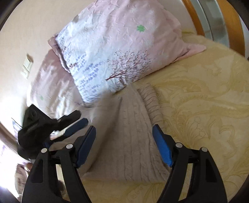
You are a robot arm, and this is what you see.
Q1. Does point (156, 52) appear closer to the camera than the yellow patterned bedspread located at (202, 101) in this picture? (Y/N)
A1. N

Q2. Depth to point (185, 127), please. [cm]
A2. Looks like 12.8 centimeters.

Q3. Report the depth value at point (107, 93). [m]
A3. I'd say 0.300 meters.

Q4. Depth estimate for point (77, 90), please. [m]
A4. Maybe 0.371 meters.

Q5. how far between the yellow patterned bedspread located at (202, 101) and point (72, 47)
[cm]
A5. 40.6 centimeters or so.

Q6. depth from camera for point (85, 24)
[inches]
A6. About 8.8 inches.

